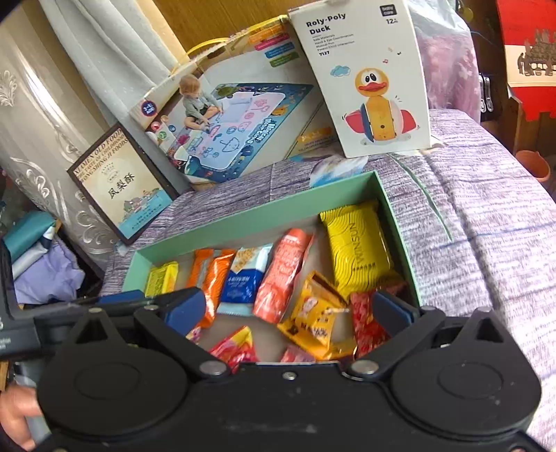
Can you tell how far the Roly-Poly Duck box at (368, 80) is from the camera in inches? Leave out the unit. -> 10.8
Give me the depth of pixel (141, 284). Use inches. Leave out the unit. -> 14.3
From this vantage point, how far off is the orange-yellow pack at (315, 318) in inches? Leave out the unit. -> 8.5
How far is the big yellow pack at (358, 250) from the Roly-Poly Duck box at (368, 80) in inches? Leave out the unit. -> 8.3
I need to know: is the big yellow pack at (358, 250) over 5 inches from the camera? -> Yes
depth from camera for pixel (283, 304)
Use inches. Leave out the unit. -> 10.2
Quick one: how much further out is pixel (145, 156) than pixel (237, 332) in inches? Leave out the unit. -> 7.9
